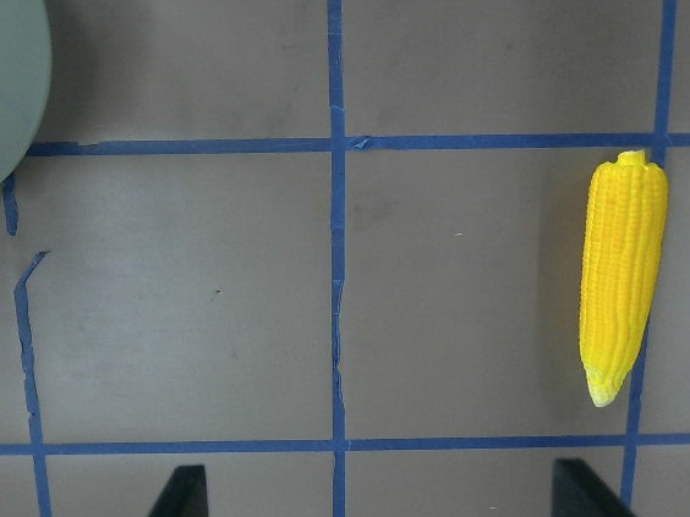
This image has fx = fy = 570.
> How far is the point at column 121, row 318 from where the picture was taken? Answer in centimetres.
44 centimetres
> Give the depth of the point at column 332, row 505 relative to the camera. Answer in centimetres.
46 centimetres
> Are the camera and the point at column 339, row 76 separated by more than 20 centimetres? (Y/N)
Y
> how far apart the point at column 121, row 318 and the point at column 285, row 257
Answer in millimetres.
136 millimetres
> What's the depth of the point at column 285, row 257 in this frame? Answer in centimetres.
43 centimetres
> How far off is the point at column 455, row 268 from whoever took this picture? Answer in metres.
0.44 metres
